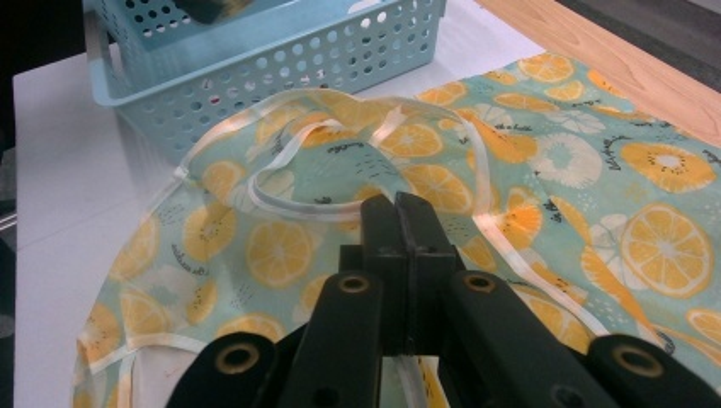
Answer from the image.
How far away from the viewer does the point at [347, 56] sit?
Roughly 12.3 inches from the viewpoint.
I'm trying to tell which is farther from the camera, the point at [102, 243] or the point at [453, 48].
It would be the point at [453, 48].
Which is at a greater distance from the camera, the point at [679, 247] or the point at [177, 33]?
It's the point at [177, 33].
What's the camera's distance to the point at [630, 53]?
It's 14.7 inches away.
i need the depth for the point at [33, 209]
Depth: 12.3 inches.
